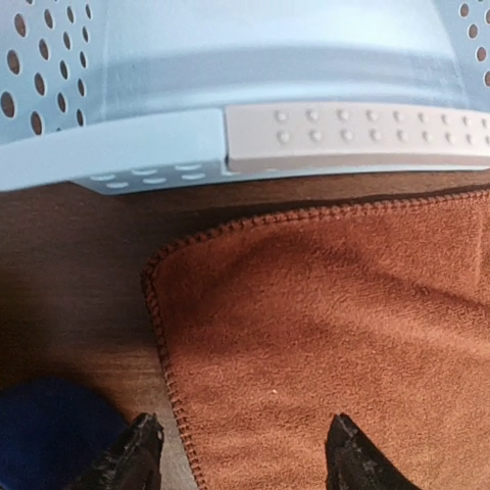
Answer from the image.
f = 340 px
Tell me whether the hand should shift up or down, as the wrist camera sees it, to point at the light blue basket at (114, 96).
up
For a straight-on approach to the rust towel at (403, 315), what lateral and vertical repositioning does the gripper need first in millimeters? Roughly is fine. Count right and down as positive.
[76, 0]
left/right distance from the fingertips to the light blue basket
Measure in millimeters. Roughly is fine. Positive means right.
-61
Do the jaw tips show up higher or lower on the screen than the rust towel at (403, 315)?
lower
